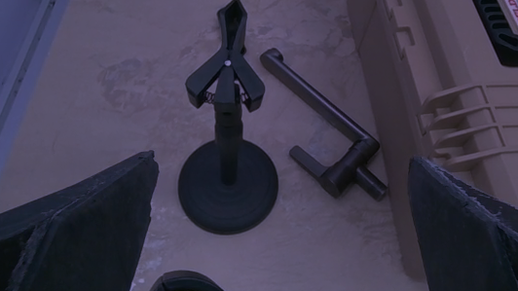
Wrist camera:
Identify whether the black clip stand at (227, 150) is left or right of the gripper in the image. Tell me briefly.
I'd say left.
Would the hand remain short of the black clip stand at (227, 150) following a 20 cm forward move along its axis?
no
